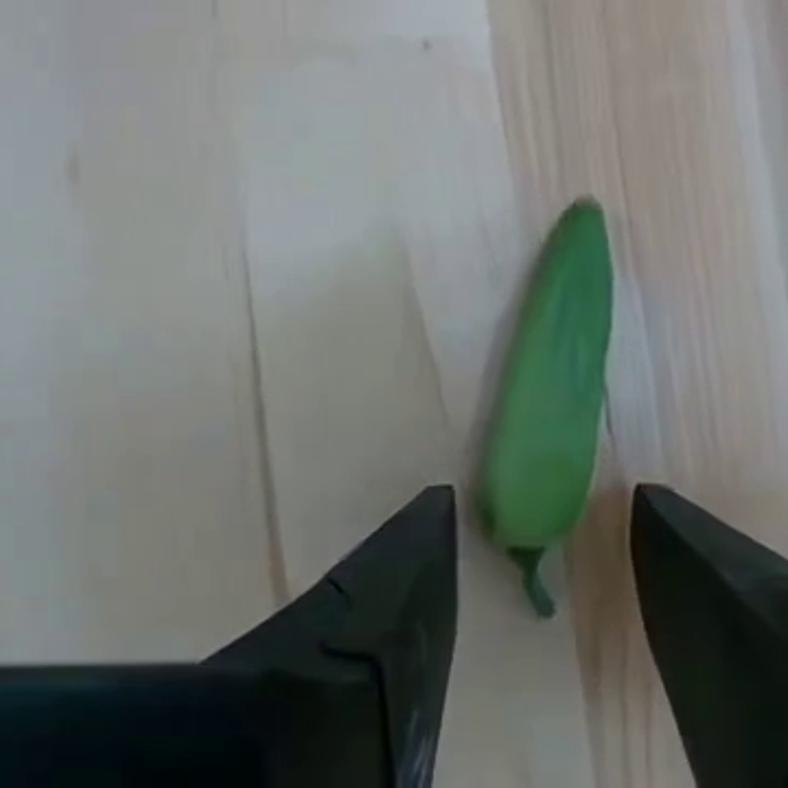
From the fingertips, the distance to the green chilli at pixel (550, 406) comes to 1.8 centimeters.
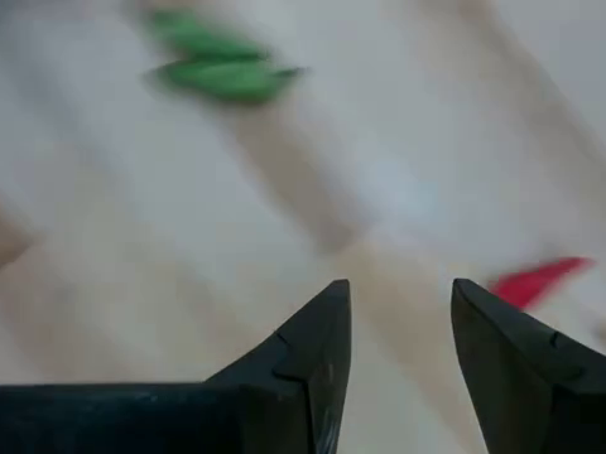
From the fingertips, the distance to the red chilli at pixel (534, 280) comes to 9.5 centimeters.
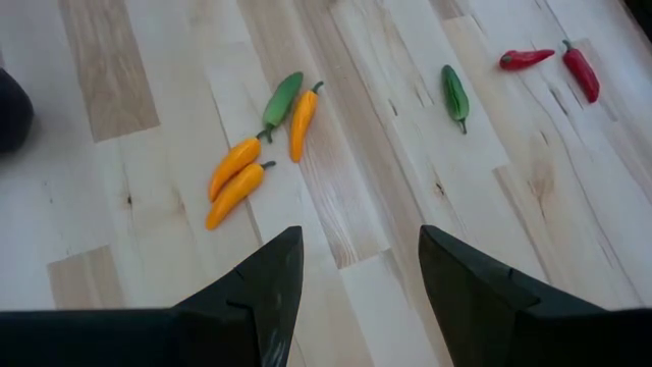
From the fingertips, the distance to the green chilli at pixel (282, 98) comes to 17.5 centimeters.
